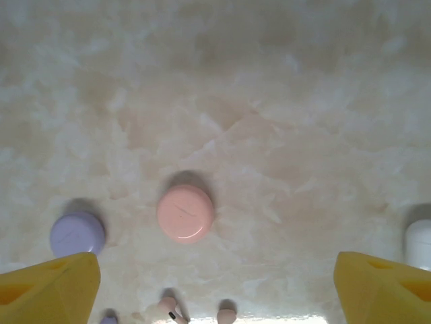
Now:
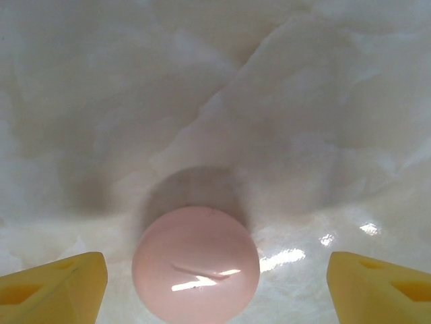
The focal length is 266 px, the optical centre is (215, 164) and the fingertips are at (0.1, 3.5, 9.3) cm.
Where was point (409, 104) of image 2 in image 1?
[299, 162]
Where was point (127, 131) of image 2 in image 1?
[172, 146]
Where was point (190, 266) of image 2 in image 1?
[181, 206]
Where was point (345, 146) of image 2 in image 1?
[266, 175]
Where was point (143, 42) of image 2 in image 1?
[188, 113]
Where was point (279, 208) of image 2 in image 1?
[231, 198]
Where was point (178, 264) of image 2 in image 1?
[176, 204]
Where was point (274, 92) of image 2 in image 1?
[237, 144]
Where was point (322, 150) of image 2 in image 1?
[255, 174]
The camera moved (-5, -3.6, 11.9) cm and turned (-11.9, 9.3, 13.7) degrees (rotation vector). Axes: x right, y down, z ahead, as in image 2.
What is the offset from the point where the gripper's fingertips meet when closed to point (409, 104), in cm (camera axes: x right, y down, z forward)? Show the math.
Same point in image 1: (299, 162)
Lens distortion: small
With the camera's turn undone = (299, 162) rotated by (11.9, -9.3, -13.7) degrees = (246, 93)
Parallax in x = 246 - 409 = -163 px
Pixels from centre = 246 - 215 = 31 px
Depth = (focal length * move right - pixels from centre * move ahead) / parallax = (266 * (-5) - 31 * 11.9) / (-163) = (-1330 - 368.9) / (-163) = -1698.9 / (-163) = 10.4 cm
Right of the camera = (x - centre x) * depth / focal length = (409 - 215) * 10.4 / 266 = 7.6 cm
Down from the camera = (y - centre y) * depth / focal length = (104 - 164) * 10.4 / 266 = -2.3 cm
Offset = (right, down, depth) - fingertips = (7.6, -2.3, 10.4) - (0.1, 3.5, 9.3) = (7.5, -5.8, 1.1) cm
Is that point where the fingertips would close? no
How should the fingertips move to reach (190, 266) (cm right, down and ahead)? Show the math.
Same point in image 1: (181, 206)
Lens distortion: small
With the camera's turn undone = (181, 206) rotated by (11.9, -9.3, -13.7) degrees = (142, 163)
Parallax in y = 163 - 266 = -103 px
Pixels from centre = 163 - 164 = -1 px
Depth = (focal length * move down - pixels from centre * move ahead) / parallax = (266 * (-3.6) - (-1) * 11.9) / (-103) = (-957.6 - (-11.9)) / (-103) = -945.7 / (-103) = 9.2 cm
Right of the camera = (x - centre x) * depth / focal length = (190 - 215) * 9.2 / 266 = -0.9 cm
Down from the camera = (y - centre y) * depth / focal length = (266 - 164) * 9.2 / 266 = 3.5 cm
Offset = (right, down, depth) - fingertips = (-0.9, 3.5, 9.2) - (0.1, 3.5, 9.3) = (-1.0, 0.0, -0.1) cm
Is that point where the fingertips would close? yes
